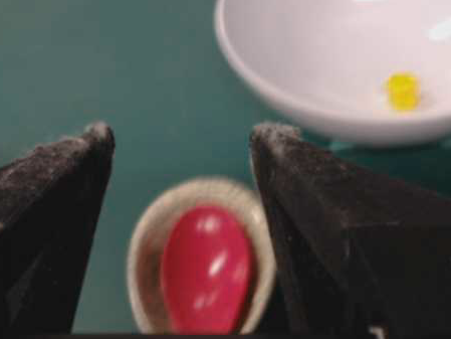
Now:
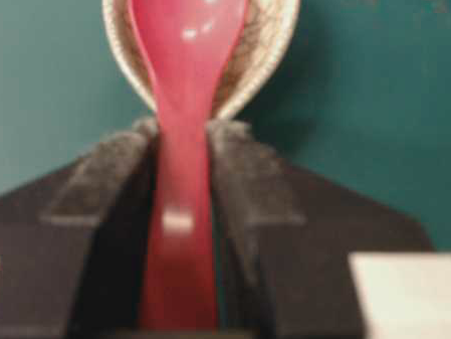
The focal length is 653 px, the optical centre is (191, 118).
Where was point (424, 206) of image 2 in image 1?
out of view
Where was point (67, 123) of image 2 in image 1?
out of view
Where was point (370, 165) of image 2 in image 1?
out of view
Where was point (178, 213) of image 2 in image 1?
out of view
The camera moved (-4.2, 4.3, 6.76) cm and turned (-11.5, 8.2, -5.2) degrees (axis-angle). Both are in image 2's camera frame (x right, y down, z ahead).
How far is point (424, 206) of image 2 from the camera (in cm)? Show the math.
In image 1: out of view, so can't triangulate
Depth ≈ 20.1 cm
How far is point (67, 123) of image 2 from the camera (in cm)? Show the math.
In image 1: out of view, so can't triangulate
Depth ≈ 21.9 cm
